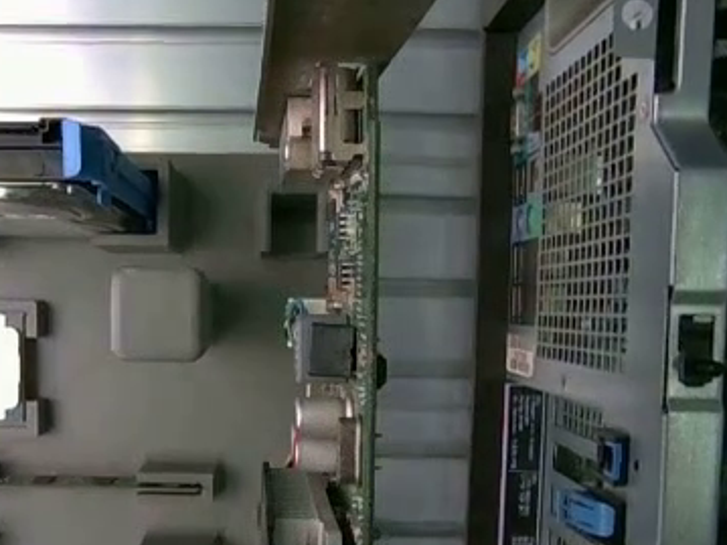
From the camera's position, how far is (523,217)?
1.207ft

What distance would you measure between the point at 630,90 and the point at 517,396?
0.532ft

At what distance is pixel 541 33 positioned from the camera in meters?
0.352

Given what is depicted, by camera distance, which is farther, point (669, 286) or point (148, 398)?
point (148, 398)

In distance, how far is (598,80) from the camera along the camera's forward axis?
0.290 meters

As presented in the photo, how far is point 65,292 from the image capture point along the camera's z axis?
36.9 cm

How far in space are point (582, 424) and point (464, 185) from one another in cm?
14.1

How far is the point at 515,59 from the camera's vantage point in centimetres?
38.1

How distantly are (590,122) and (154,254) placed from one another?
0.649ft

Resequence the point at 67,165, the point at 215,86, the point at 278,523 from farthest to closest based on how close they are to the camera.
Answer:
1. the point at 215,86
2. the point at 67,165
3. the point at 278,523

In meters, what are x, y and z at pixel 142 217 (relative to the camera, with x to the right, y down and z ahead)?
(-0.094, -0.023, 0.333)

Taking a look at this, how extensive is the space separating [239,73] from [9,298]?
0.506 feet

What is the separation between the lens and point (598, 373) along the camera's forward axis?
0.904ft

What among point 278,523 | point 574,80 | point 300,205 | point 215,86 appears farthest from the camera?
point 215,86

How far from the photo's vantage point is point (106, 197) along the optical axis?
0.257 m

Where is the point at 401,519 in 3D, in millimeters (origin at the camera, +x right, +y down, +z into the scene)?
(19, 122, 388)

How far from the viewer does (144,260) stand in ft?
1.225

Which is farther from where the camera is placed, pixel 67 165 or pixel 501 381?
pixel 501 381

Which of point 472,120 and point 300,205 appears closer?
point 300,205

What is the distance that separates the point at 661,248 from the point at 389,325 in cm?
17.3

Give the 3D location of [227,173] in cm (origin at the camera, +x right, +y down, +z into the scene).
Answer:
(-6.5, -4.7, 38.2)

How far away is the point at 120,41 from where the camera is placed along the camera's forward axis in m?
0.384
